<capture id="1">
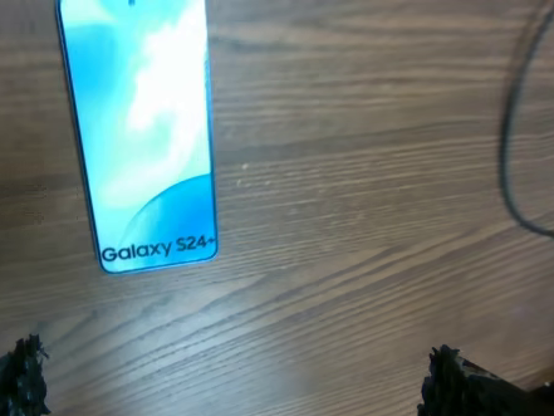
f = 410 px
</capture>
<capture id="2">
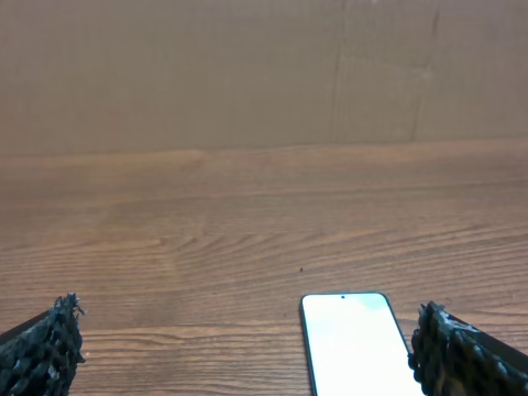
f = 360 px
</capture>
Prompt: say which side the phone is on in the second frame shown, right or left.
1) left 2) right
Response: 2

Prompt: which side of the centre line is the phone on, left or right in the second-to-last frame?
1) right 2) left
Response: 2

